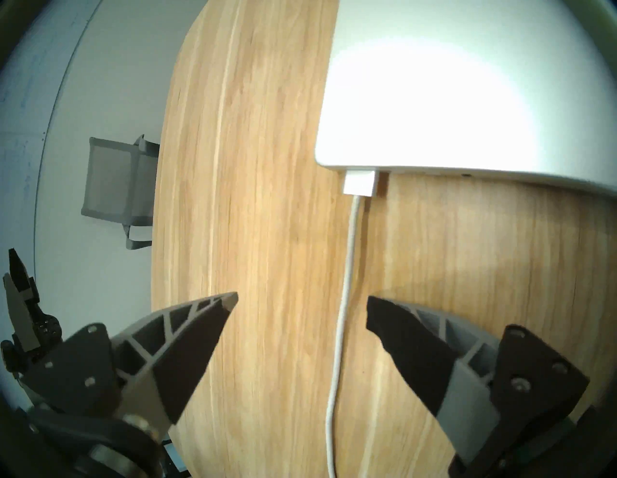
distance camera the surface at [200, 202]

0.28 m

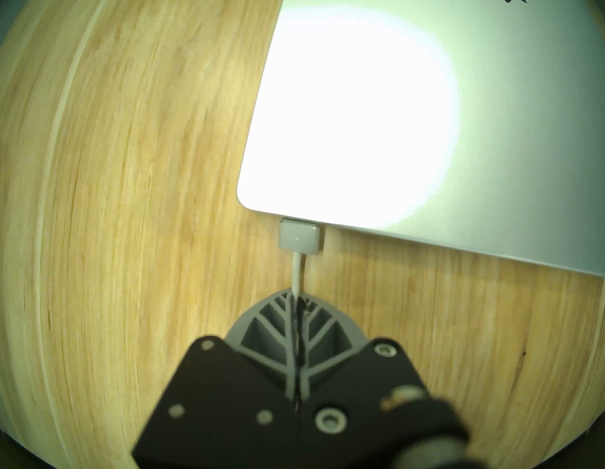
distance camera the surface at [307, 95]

0.10 m

